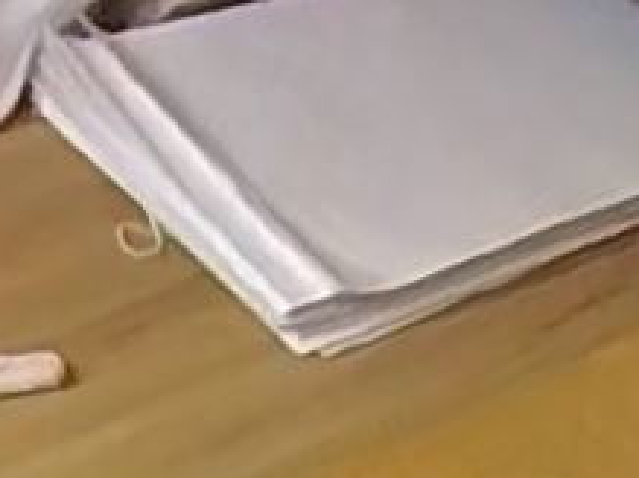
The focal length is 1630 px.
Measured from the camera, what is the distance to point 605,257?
0.736 metres

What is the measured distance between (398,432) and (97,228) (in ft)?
0.546

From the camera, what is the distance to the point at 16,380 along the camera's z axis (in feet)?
2.026

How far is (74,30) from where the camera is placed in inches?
30.84

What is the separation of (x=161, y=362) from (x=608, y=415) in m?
0.176

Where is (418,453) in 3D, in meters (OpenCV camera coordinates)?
(0.037, 0.081, 0.633)

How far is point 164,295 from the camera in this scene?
693 millimetres

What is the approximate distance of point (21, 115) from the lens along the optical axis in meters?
0.769

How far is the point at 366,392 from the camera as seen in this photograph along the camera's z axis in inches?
25.81

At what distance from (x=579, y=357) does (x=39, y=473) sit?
0.767ft

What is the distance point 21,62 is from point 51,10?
0.053 meters

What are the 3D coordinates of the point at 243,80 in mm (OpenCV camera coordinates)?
(-37, -77, 789)

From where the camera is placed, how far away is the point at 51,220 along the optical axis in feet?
2.353

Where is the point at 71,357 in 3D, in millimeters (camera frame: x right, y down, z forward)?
(-97, 47, 635)

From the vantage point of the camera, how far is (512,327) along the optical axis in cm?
69.5

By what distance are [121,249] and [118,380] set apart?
89 millimetres

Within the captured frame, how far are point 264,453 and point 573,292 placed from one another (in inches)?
6.74

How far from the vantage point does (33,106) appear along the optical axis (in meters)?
0.771
